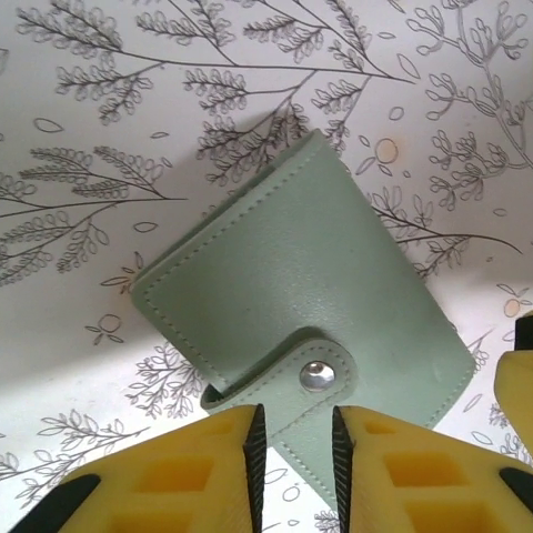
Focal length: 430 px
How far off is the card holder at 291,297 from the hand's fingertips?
0.039 meters

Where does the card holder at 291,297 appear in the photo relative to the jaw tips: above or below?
above

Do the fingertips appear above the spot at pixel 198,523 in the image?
yes

